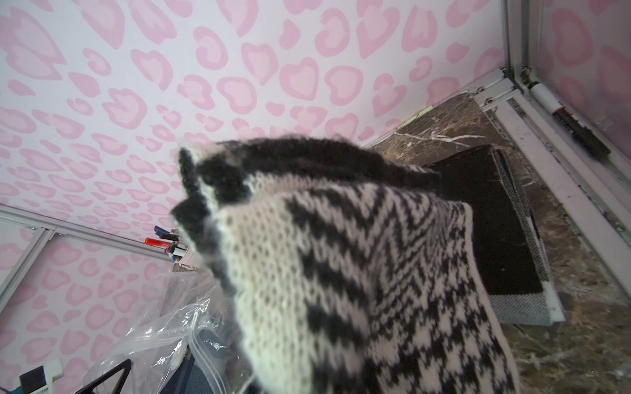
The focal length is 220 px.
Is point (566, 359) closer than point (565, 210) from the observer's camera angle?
Yes

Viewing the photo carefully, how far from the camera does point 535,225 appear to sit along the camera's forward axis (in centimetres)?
25.6

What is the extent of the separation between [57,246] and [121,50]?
734 millimetres

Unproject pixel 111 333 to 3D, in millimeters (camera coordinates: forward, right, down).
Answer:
(745, -681, 428)

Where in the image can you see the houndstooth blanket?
[342, 273]

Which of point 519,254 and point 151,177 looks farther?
point 151,177

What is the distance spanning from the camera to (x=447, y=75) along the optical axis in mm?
394

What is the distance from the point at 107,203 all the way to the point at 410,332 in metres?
0.883

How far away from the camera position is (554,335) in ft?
0.724

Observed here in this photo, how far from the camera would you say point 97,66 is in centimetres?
37.1

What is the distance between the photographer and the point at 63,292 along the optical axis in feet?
2.283

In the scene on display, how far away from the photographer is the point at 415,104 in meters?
0.437

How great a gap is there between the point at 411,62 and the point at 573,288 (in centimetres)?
35.1

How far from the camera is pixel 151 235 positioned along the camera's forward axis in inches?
32.81

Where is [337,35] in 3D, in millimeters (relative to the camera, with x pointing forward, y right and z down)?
(344, 38, -235)

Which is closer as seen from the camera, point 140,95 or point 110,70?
point 110,70

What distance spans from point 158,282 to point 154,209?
365mm

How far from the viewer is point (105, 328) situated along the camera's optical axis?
73.9 cm
